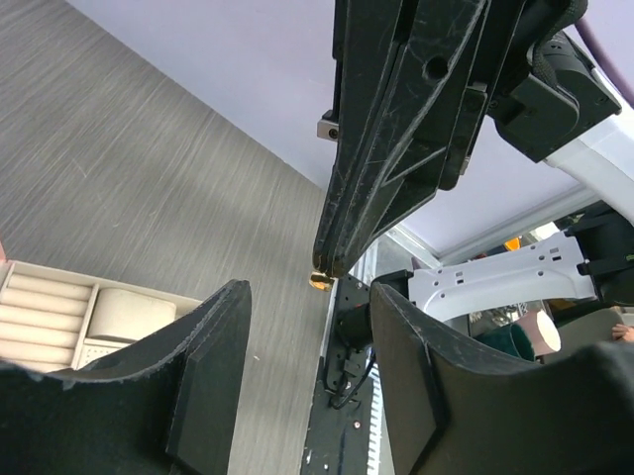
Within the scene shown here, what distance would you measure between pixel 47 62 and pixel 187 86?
7.56 inches

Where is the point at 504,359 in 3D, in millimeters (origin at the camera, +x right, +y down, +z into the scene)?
(35, 22, 72)

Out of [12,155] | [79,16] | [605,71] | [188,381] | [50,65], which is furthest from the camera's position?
[79,16]

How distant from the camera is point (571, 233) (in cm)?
41.3

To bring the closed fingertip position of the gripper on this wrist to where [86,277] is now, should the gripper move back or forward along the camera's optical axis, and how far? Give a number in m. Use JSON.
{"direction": "forward", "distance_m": 0.182}

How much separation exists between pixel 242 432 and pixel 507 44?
1.453ft

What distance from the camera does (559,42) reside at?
0.239 m

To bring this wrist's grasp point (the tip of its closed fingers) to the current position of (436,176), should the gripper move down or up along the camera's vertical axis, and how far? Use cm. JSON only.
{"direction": "up", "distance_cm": 4.8}

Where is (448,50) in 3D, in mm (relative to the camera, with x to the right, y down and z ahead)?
(42, -61, 125)

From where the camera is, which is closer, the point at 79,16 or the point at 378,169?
the point at 378,169

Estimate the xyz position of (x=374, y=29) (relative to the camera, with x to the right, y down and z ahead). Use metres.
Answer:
(0.019, -0.071, 0.129)

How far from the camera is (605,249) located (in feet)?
1.268

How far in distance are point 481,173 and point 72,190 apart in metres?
0.644

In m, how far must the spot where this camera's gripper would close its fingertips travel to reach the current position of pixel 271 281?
0.419

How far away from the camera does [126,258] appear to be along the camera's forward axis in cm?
44.2

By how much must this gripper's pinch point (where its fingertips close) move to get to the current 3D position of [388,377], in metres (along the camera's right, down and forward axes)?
(0.023, 0.020, -0.040)

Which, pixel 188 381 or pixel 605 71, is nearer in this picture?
pixel 188 381

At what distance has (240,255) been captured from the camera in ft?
1.792

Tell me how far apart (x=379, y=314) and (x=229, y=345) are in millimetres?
47

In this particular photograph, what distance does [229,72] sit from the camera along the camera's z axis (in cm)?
62.7

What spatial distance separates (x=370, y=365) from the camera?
58.9 cm

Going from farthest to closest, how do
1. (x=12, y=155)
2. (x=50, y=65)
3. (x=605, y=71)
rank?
(x=50, y=65), (x=12, y=155), (x=605, y=71)

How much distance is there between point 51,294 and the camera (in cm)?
32.0

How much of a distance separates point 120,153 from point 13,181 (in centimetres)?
12.4

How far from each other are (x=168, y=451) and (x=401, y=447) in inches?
2.17

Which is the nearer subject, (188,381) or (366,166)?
(188,381)

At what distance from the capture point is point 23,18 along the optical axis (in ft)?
1.617
